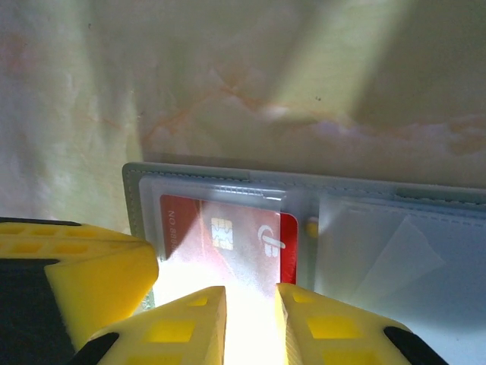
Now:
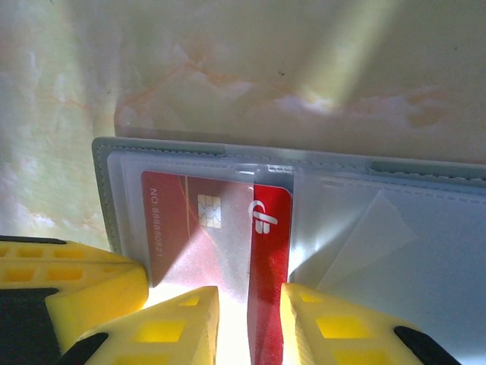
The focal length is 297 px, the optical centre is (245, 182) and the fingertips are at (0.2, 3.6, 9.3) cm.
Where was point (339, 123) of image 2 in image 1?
[377, 149]
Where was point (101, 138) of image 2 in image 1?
[130, 163]
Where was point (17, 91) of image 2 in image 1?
[52, 110]
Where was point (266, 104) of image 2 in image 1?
[301, 129]
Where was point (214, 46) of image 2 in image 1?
[249, 71]
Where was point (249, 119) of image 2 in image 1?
[284, 144]
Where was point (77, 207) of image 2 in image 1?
[109, 222]
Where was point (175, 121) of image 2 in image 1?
[209, 142]
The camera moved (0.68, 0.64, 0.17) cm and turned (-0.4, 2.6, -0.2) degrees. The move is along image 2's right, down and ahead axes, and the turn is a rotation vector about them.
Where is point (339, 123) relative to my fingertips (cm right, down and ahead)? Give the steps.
In image 1: (377, 149)
Lens distortion: small
Corrected for the turn = (377, 149) rotated by (0.4, -2.6, 0.2) degrees = (361, 148)
Parallax in y = 148 − 123 = 25 px
Pixels from centre = 148 − 182 = -34 px
Depth = (focal length × move down − pixels from centre × move ahead) ÷ parallax = (297 × 0.64 − (-34) × 0.17) ÷ 25 = (190.08 − (-5.78)) ÷ 25 = 195.86 ÷ 25 = 7.8 cm
Right of the camera = (x − centre x) × depth ÷ focal length = (339 − 245) × 7.8 ÷ 297 = 2.5 cm
Down from the camera = (y − centre y) × depth ÷ focal length = (123 − 182) × 7.8 ÷ 297 = -1.5 cm
From the fingertips = (right, down, depth) − fingertips = (2.5, -1.5, 7.8) − (0.2, 3.6, 9.3) = (2.3, -5.1, -1.5) cm
Is that point where the fingertips would close? no
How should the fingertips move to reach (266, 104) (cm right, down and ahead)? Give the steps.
In image 1: (301, 129)
Lens distortion: small
Corrected for the turn = (301, 129) rotated by (0.4, -2.6, 0.2) degrees = (287, 127)
Parallax in y = 127 − 104 = 23 px
Pixels from centre = 127 − 182 = -55 px
Depth = (focal length × move down − pixels from centre × move ahead) ÷ parallax = (297 × 0.64 − (-55) × 0.17) ÷ 23 = (190.08 − (-9.35)) ÷ 23 = 199.43 ÷ 23 = 8.7 cm
Right of the camera = (x − centre x) × depth ÷ focal length = (266 − 245) × 8.7 ÷ 297 = 0.6 cm
Down from the camera = (y − centre y) × depth ÷ focal length = (104 − 182) × 8.7 ÷ 297 = -2.3 cm
From the fingertips = (right, down, depth) − fingertips = (0.6, -2.3, 8.7) − (0.2, 3.6, 9.3) = (0.4, -5.9, -0.6) cm
Is that point where the fingertips would close? no
